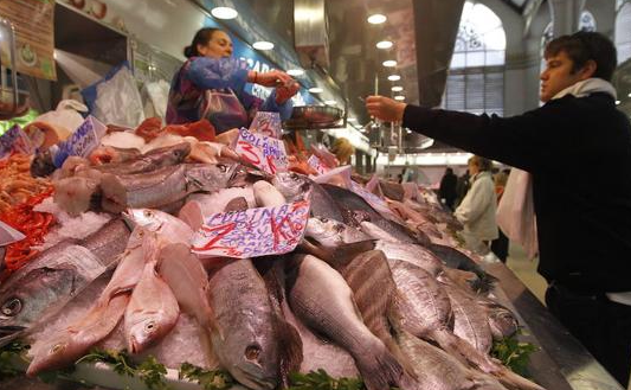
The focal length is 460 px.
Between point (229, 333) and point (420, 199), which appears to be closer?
point (229, 333)

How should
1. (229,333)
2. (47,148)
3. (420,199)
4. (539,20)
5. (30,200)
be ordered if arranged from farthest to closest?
1. (539,20)
2. (420,199)
3. (47,148)
4. (30,200)
5. (229,333)

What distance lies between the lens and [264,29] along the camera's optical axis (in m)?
6.44

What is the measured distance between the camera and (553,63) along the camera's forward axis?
264 centimetres

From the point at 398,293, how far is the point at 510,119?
4.57 feet

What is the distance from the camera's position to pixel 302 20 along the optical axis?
3154 millimetres

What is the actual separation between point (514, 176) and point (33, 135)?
2.95 metres

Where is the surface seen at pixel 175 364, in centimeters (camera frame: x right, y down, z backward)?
(-36, 44, -119)

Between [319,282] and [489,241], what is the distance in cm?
694

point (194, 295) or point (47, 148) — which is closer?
point (194, 295)

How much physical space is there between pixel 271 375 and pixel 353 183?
1.82m

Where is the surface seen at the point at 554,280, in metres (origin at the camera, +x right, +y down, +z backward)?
(1.27, 0.45, -2.48)

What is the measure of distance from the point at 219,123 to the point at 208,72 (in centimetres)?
36

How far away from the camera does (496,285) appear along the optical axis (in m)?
2.03

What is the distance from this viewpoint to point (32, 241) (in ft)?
5.65

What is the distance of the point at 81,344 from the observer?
3.86ft

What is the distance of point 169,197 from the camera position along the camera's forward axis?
189cm

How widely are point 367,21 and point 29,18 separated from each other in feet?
11.9

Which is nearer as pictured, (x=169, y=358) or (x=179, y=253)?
(x=169, y=358)

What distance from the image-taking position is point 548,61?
106 inches

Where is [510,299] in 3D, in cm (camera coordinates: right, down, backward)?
(90, 48, -215)

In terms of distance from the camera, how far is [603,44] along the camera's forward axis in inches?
99.5

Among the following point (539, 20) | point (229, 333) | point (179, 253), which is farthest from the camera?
point (539, 20)
